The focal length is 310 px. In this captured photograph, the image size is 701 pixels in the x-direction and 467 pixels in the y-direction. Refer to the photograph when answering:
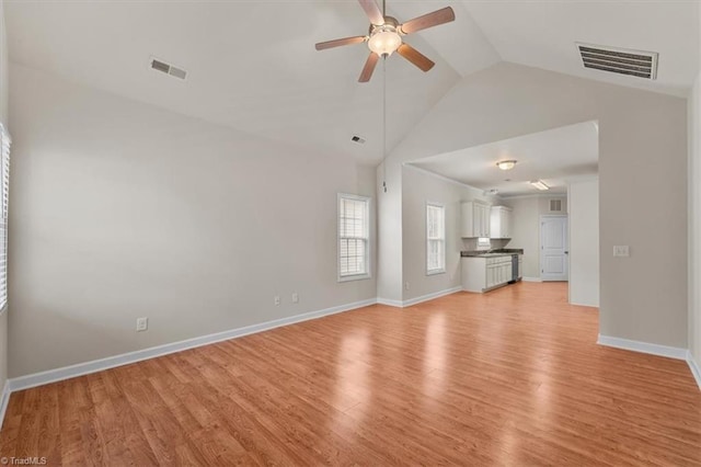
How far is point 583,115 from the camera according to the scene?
3930 mm

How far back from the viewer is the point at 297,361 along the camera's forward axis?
3.36m

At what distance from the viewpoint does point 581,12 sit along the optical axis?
259cm

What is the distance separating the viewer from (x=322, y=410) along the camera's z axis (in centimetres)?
236

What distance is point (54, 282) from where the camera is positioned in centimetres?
296

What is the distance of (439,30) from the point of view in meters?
3.85

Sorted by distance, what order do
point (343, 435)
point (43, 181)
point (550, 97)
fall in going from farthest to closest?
point (550, 97), point (43, 181), point (343, 435)

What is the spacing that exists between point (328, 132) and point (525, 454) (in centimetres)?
455

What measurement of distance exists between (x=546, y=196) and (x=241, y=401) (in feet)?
34.4

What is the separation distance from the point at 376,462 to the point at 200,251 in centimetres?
318

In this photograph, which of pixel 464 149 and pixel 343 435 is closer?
pixel 343 435

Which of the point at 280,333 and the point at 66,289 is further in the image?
the point at 280,333

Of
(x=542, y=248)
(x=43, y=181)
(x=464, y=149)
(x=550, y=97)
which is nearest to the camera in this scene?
(x=43, y=181)

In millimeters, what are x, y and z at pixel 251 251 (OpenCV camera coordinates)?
(-1437, 262, 4441)

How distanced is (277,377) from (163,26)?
11.4ft

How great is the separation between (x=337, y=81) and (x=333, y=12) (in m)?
0.92

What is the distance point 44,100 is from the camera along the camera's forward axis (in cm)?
294

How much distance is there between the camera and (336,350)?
3.69 meters

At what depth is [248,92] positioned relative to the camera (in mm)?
3836

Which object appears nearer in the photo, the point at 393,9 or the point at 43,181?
the point at 43,181

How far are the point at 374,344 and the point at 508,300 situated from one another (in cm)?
412

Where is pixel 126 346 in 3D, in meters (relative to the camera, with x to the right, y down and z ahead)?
(-2.45, 1.24, 3.35)

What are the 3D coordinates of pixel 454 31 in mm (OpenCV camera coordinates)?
(1305, -2548, 3861)
